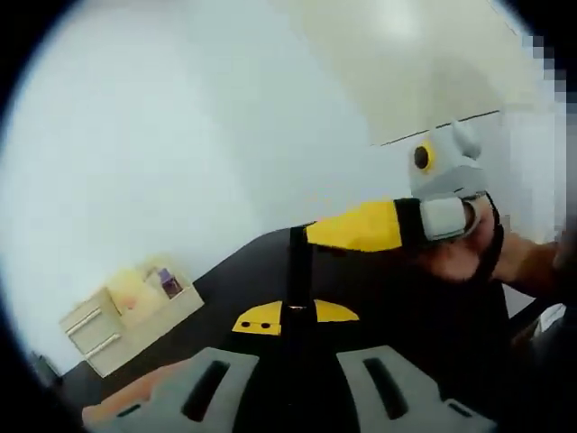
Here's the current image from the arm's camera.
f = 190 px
Query: Which sits further from the lens, pixel x=290, y=219 or pixel x=303, y=115?
Result: pixel x=290, y=219
Query: Is it the case that pixel x=318, y=308 is closer to the camera than pixel x=196, y=256? (Y/N)
Result: Y
Query: depth from camera for pixel x=320, y=116
I need it in metres.
Result: 0.438 m
